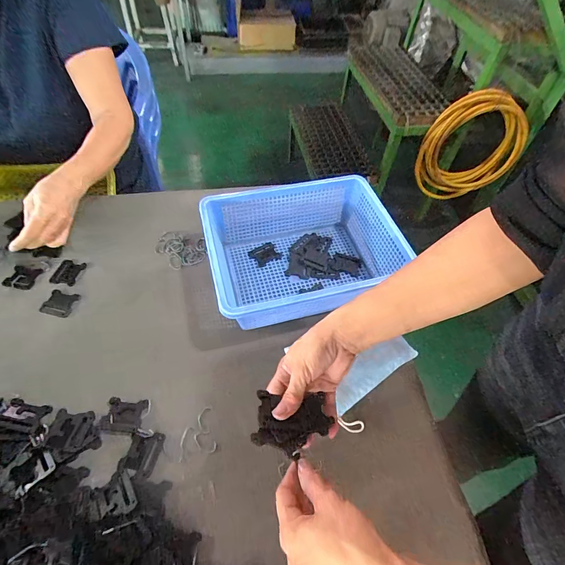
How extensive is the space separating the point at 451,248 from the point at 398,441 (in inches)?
11.16

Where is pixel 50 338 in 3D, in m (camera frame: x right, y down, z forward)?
(-0.358, 0.086, 0.514)

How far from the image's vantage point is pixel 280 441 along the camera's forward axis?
326 millimetres

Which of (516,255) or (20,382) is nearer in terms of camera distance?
(516,255)

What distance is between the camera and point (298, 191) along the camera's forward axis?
0.601 metres

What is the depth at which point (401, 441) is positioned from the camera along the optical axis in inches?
18.02

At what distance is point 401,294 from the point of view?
33.6 centimetres

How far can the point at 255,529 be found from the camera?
38.7 centimetres

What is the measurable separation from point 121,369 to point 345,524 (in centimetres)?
38.6

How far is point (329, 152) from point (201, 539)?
188.3 centimetres

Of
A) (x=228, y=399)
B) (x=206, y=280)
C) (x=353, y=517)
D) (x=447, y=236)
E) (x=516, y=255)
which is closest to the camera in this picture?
(x=353, y=517)

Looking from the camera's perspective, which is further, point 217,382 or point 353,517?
point 217,382

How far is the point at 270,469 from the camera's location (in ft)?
1.403

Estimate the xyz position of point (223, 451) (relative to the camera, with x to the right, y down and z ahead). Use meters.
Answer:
(-0.077, 0.218, 0.431)

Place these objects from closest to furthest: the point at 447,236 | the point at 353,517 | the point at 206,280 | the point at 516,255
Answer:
the point at 353,517, the point at 516,255, the point at 447,236, the point at 206,280

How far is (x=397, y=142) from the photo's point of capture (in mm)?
1256

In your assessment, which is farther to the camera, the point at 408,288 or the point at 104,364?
the point at 104,364

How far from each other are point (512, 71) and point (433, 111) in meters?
0.280

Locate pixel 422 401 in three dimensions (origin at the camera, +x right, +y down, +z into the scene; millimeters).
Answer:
(203, 172, 481)

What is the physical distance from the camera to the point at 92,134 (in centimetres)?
66.9

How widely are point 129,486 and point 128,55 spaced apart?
1038 mm

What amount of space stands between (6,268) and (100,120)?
1.075ft

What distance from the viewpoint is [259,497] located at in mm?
409
